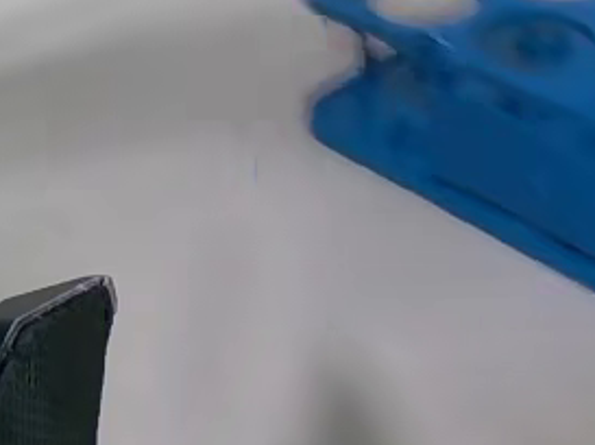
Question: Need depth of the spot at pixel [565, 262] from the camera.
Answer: 199mm.

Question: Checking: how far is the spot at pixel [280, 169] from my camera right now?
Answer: 242mm.

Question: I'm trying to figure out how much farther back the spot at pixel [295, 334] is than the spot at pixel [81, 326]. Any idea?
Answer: 100mm.

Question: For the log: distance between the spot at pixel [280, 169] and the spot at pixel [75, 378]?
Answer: 157mm.

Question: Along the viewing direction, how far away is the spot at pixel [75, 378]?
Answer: 89mm.

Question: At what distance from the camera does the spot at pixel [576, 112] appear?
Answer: 180mm.

